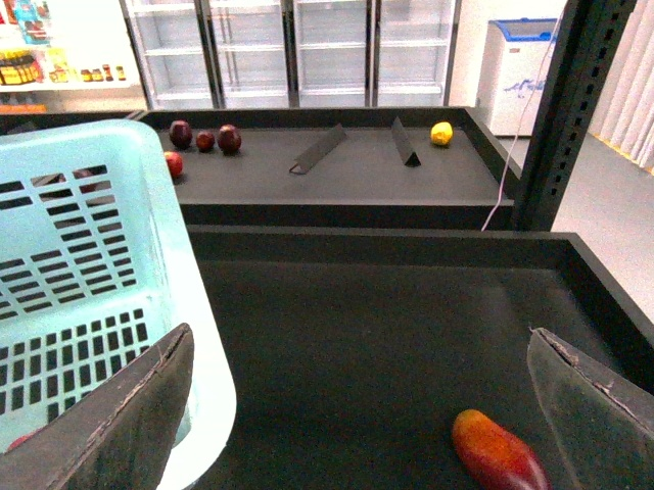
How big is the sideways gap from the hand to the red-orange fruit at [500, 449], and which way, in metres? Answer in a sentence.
The lateral move that lines the hand up with the red-orange fruit at [500, 449] is 0.18 metres right.
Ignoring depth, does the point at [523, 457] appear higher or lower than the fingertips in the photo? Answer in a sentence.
In the photo, the point at [523, 457] appears lower than the fingertips.
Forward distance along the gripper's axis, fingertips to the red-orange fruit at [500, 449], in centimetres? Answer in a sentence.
The along-axis distance from the fingertips to the red-orange fruit at [500, 449] works out to 19 centimetres.
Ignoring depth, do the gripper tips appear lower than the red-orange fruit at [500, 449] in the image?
No.
